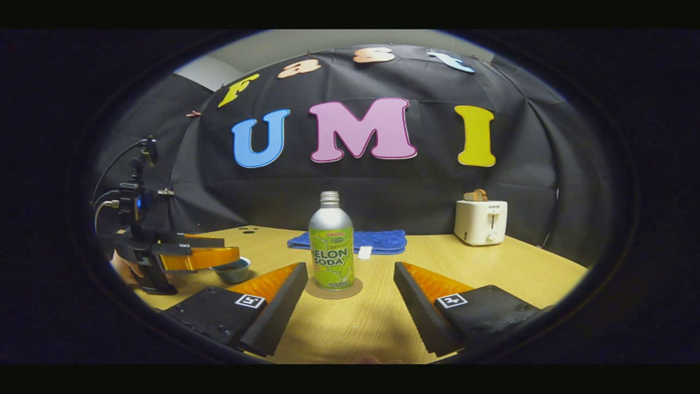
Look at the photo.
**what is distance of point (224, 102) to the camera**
56.8 cm

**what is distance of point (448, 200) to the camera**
54.3 cm

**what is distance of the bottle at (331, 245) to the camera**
23.5 cm

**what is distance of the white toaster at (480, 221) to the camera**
37.7 cm

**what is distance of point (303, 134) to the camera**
59.9 cm

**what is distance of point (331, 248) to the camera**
23.5 cm

